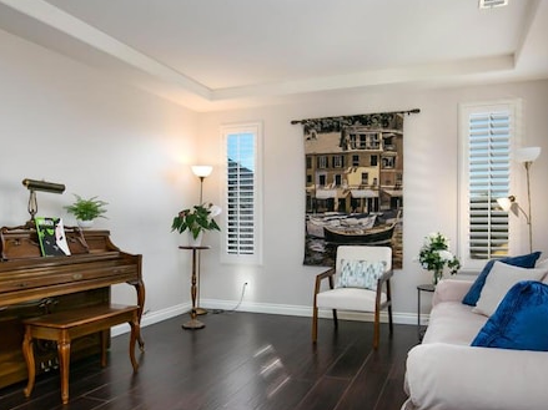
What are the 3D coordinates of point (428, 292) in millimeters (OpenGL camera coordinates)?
(1662, -939, -4791)

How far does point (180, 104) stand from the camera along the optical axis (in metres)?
5.71

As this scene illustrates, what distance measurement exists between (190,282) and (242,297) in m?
0.71

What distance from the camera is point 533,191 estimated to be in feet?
15.0

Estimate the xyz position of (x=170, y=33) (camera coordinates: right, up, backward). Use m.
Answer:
(-0.88, 1.47, -3.96)

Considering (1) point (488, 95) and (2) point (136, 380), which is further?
(1) point (488, 95)

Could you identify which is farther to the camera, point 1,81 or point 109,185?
point 109,185

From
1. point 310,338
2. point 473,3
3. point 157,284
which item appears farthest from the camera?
point 157,284

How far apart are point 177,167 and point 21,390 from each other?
123 inches

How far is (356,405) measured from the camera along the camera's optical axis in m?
2.85

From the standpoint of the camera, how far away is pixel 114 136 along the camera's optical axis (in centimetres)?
472

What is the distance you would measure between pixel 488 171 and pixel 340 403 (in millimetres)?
3074

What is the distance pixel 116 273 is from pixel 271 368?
58.3 inches

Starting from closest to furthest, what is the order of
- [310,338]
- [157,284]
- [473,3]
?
1. [473,3]
2. [310,338]
3. [157,284]

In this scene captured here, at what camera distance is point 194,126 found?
19.9 feet

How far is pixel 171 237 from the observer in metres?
5.58

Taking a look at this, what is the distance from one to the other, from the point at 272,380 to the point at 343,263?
1863 mm

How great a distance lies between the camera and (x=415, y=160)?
5070 mm

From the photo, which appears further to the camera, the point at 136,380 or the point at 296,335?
the point at 296,335

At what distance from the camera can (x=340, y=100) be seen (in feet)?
17.7

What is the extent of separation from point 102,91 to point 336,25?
2373 millimetres

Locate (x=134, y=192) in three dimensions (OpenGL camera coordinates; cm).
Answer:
(-152, 13, -498)

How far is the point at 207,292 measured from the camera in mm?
6003
